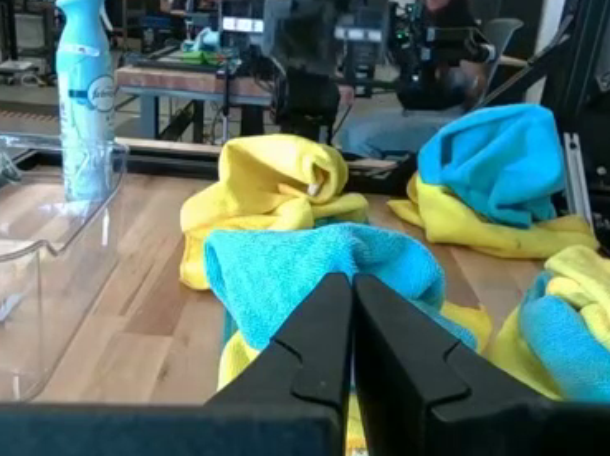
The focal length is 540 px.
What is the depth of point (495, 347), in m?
0.403
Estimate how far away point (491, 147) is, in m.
0.611
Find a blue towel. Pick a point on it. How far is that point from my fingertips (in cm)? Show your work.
Where the fingertips would meet: at (356, 302), depth ≈ 11.0 cm
Blue towel: at (491, 156), depth ≈ 61.1 cm
Ahead = object depth − fingertip depth = 61.1 − 11.0 = 50.1 cm
Right of the fingertips ≈ 20.1 cm
Down from the fingertips ≈ -7.9 cm
Straight-line distance = √(ahead² + right² + down²) = √(50.1² + 20.1² + (-7.9)²) = 54.6 cm
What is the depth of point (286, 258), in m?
0.300
